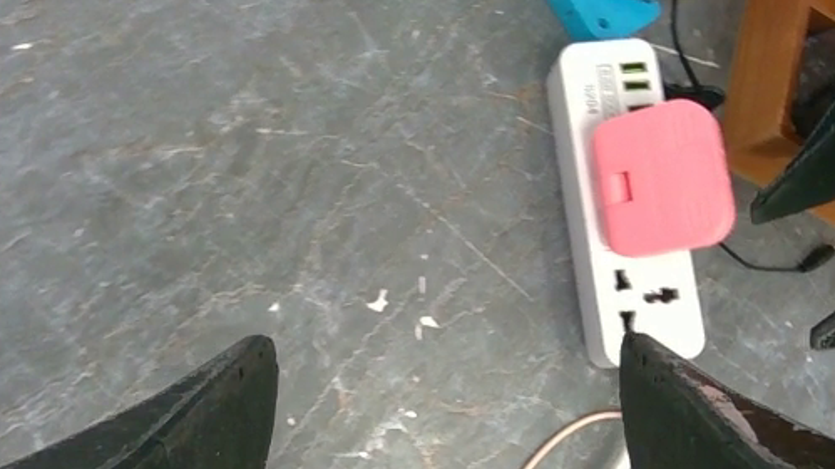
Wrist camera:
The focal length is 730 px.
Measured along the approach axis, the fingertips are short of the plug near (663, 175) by 6 inches.
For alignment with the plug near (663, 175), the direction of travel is right.
